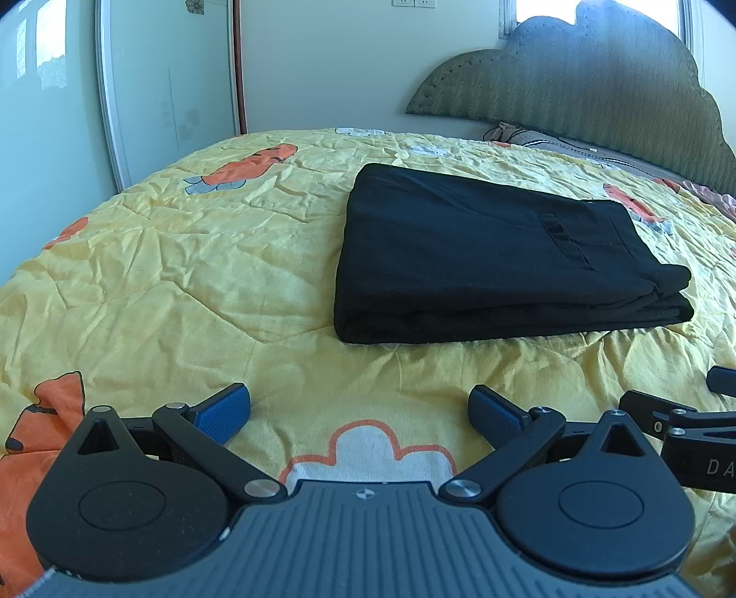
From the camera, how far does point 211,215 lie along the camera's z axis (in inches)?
11.75

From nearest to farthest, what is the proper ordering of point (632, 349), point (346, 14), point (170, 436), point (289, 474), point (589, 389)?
point (170, 436), point (289, 474), point (589, 389), point (632, 349), point (346, 14)

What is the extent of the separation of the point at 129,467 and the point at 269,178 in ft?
1.237

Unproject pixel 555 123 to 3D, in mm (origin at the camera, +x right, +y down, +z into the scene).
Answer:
(818, -791, 1138)

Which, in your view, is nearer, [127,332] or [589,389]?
[589,389]

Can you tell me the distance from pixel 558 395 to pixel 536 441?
8.9 cm

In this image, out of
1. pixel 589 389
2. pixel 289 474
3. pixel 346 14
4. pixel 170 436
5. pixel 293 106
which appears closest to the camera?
pixel 170 436

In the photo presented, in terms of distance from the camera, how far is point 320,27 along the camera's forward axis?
1.059m

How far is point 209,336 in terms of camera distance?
174mm

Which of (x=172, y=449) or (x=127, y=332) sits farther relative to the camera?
(x=127, y=332)

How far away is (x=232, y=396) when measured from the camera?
0.120m

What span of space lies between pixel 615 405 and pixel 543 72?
1.474 meters

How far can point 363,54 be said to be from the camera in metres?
1.122

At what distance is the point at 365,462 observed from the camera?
0.394ft

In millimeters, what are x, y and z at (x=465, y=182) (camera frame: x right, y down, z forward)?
(95, -118, 296)

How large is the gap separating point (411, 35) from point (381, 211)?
1.313 m

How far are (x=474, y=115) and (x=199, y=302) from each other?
4.548 feet

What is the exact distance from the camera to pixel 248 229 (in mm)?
272

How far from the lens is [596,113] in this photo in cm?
106.1

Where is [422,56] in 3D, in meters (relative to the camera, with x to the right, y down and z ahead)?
(0.240, -1.018, 1.099)

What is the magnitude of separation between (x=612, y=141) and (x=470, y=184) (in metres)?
1.467

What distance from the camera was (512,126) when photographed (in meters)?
1.124

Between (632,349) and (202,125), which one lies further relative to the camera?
(202,125)
